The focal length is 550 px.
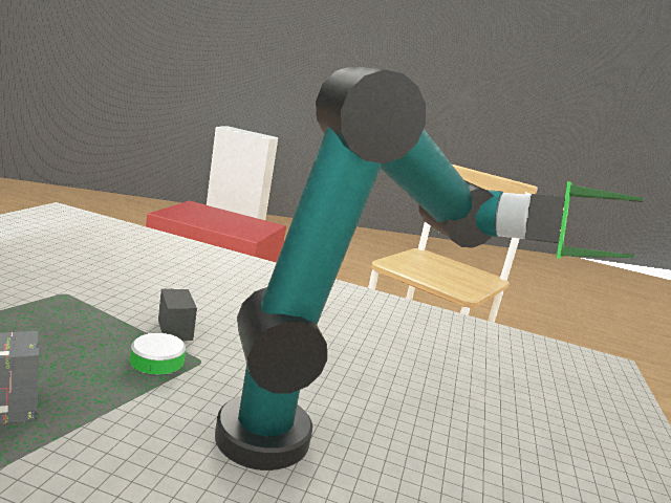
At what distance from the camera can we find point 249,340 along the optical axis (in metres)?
0.680

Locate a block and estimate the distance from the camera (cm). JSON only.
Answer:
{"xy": [177, 313], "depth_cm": 97.5}

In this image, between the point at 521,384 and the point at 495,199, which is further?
the point at 521,384

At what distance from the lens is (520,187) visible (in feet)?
7.081

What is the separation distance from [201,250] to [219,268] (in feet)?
0.415

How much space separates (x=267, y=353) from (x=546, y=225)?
19.37 inches

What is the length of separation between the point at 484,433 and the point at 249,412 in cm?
40.2

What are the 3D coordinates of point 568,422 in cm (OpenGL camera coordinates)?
(41.2, -30.3, -97.8)

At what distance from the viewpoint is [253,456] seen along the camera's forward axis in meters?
0.708

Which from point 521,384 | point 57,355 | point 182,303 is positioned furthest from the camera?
point 521,384

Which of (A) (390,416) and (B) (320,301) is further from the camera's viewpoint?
(A) (390,416)

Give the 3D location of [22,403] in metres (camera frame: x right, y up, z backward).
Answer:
(-0.402, -0.196, -0.712)

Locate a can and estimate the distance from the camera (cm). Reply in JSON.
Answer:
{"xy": [157, 354], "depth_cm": 87.1}

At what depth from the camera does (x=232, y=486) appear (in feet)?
2.238

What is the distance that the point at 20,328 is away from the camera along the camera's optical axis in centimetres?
93.5

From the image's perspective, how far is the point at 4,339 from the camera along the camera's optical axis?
28.34 inches

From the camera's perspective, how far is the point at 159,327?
102.9 centimetres

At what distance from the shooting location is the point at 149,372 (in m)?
0.870

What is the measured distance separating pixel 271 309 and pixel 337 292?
2.223 feet
